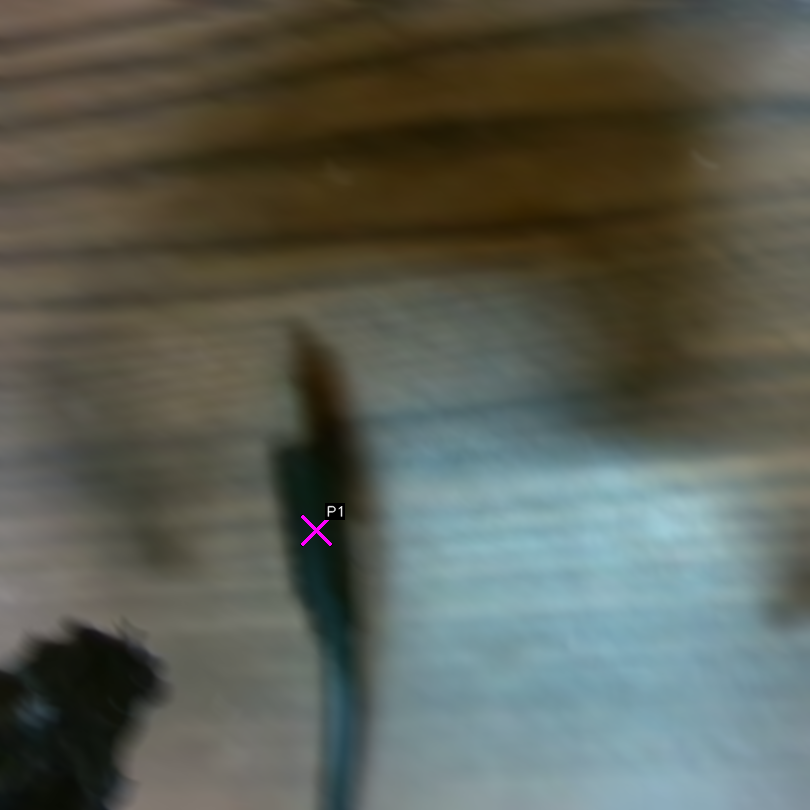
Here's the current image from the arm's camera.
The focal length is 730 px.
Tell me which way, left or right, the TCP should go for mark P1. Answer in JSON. {"estimate": "left"}
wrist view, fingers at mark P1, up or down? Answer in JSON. {"estimate": "up"}
